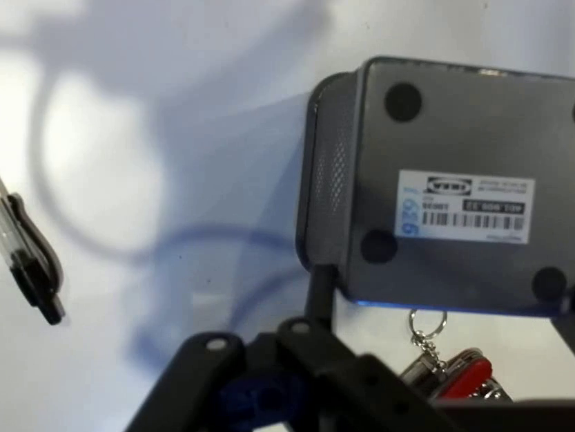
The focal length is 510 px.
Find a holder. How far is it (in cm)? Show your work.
Pixel: (472, 138)
Endpoints: (434, 310), (461, 65)
Apparent span = √((461 − 434)² + (310 − 65)²) = 246 px
Physical span ≈ 6.7 cm
Distance from the camera = focal length × physical span / apparent span = 510 × 6.7 / 246 = 13.9 cm
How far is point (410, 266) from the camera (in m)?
0.138
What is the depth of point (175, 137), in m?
0.218
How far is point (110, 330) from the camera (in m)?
0.227
